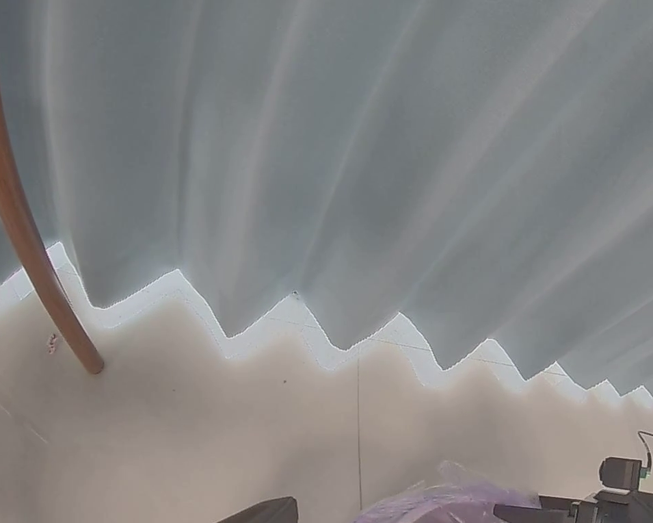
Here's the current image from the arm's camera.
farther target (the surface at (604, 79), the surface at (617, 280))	the surface at (617, 280)
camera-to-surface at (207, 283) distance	0.512 meters
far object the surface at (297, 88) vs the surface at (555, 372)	the surface at (555, 372)
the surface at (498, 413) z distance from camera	0.595 meters
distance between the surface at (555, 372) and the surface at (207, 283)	0.780 meters
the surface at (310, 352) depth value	0.590 meters
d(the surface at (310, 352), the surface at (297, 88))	0.416 meters
